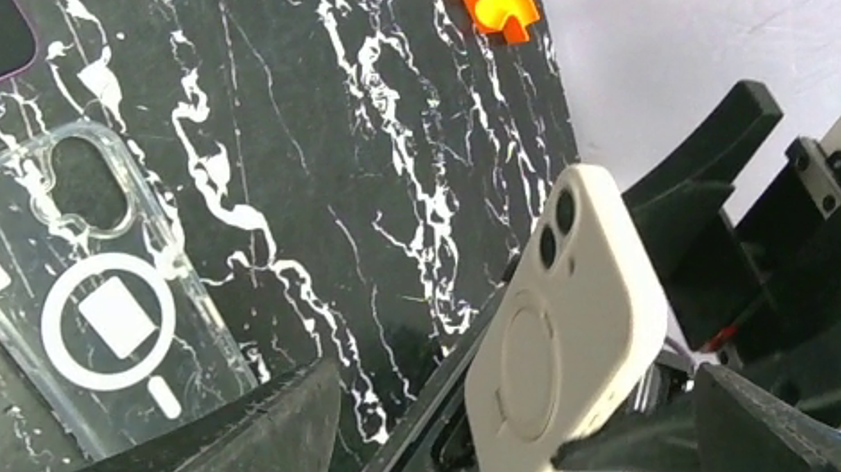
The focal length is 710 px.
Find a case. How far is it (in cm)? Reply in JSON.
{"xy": [103, 313], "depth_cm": 28.3}
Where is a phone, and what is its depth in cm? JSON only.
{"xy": [578, 329], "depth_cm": 22.6}
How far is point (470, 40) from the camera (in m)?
0.527
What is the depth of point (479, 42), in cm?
53.7
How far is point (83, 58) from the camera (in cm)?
27.5
